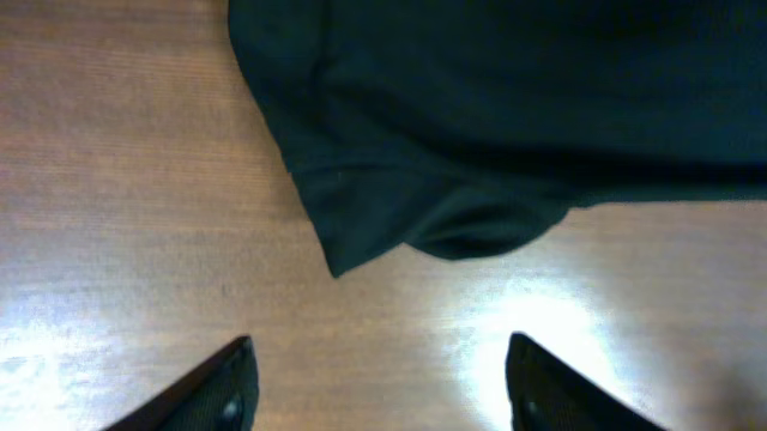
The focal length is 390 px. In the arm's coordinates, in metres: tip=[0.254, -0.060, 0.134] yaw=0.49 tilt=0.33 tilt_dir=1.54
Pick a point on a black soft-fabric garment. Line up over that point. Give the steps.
Black soft-fabric garment: pixel (470, 115)
Spot straight below the gripper: (344, 236)
Gap right in the image ≈ 0.077 m
Gap up in the image ≈ 0.071 m
Image right, in the arm's axes = (cos(yaw), sin(yaw)) = (cos(0.49), sin(0.49)) = (0.882, 0.471)
Image up, in the arm's axes = (-sin(yaw), cos(yaw)) = (-0.471, 0.882)
Move = gap right × image right + gap up × image up = 0.077 × (0.882, 0.471) + 0.071 × (-0.471, 0.882) = (0.034, 0.099) m
Goal = tip + move = (0.254, -0.060) + (0.034, 0.099) = (0.288, 0.039) m
Length of the move = √(0.034² + 0.099²) = 0.105 m
Lined up before the move (within 0.02 m)? 0.105 ≥ 0.02, so no
